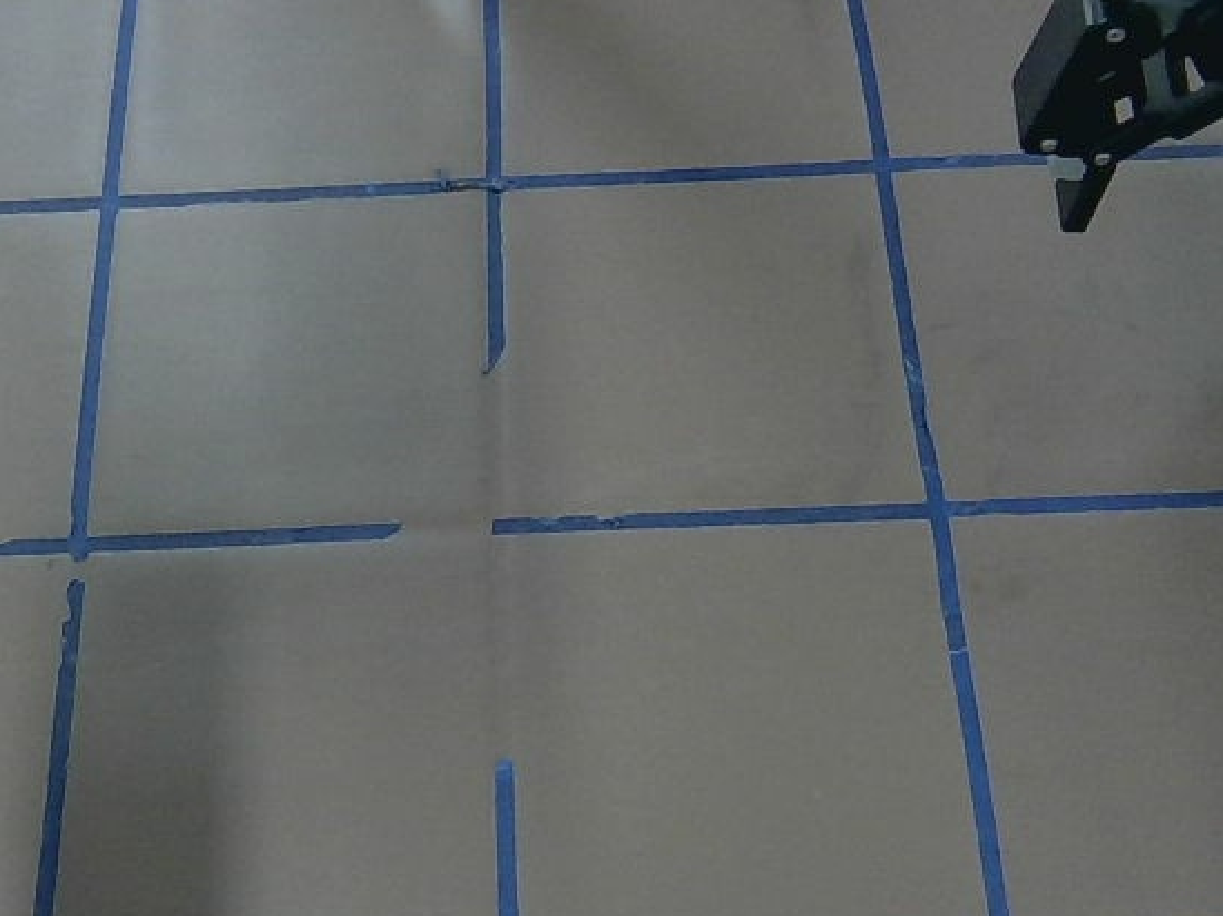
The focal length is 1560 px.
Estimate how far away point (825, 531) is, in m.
0.87
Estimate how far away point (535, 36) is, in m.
1.03
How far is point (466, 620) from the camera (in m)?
0.86
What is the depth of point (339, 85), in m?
1.02
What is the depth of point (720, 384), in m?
0.91
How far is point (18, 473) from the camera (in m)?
0.91
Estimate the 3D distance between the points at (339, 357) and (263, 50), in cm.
24.7
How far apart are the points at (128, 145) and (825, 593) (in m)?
0.53
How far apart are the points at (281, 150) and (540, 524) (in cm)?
31.3
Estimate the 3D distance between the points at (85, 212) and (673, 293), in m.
0.38
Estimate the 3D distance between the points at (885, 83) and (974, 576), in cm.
34.1
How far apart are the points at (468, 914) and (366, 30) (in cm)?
59.1
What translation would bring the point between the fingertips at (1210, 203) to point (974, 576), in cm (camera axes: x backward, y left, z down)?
-33.4, -3.0, 13.0
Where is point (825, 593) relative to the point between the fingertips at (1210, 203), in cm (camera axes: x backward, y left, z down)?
-33.3, 5.2, 14.0
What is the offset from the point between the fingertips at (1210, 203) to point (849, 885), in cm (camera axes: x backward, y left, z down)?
-26.8, 5.5, 28.6
